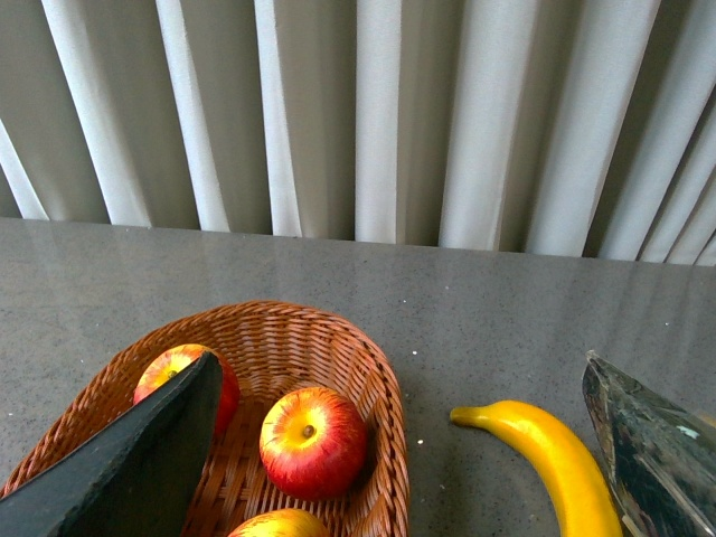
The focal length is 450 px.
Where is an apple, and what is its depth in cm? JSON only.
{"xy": [314, 435], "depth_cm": 28.1}
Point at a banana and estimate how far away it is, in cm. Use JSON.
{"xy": [563, 461], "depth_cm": 31.3}
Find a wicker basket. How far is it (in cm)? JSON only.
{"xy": [282, 347], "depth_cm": 41.2}
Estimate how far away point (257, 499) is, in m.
0.305
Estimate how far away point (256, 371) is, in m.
0.414
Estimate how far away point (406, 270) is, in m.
0.612
